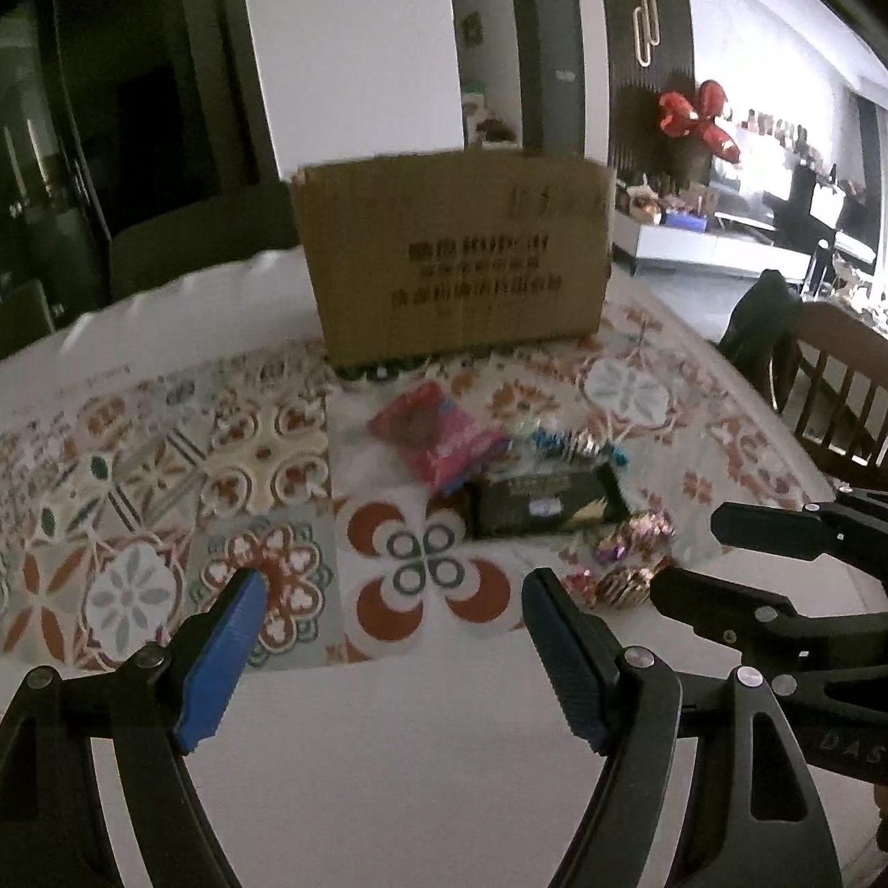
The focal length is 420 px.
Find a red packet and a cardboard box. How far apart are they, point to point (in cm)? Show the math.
Red packet: at (446, 448), depth: about 24.0 cm
Cardboard box: at (453, 250), depth: about 25.6 cm
Offset across the image: about 13.5 cm
Depth offset = 25.6 - 24.0 = 1.6 cm
Straight-line distance = sqrt(offset across the image^2 + depth offset^2) = sqrt(13.5^2 + 1.6^2) = 13.6 cm
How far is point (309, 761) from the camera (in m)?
0.150
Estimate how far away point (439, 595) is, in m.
0.199
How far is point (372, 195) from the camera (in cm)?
22.3
